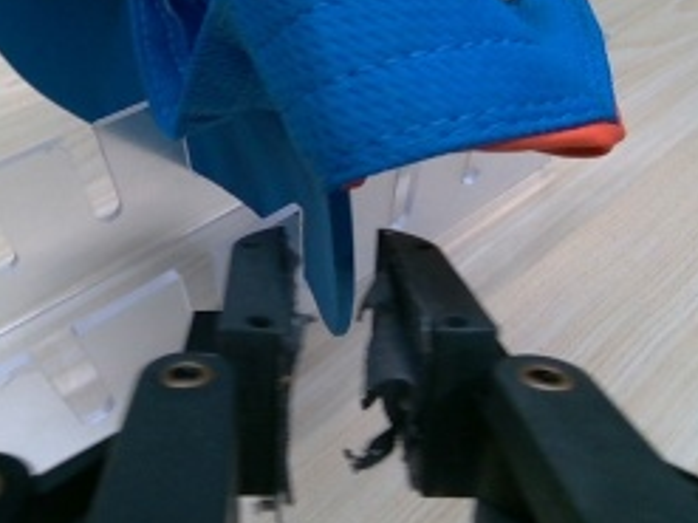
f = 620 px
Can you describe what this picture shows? A black two-fingered gripper is positioned around the edge of a blue stitched fabric item with orange trim, above clear plastic pieces on a light wood-grain surface.
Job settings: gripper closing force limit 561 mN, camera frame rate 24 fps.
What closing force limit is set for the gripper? The gripper's closing force limit is set to 561 mN.
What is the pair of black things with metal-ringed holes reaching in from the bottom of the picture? Gripper fingers
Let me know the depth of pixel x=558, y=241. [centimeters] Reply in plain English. Close to 26.1 cm.
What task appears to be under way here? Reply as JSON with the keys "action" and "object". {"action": "gripping or handling", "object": "blue fabric item with orange trim"}
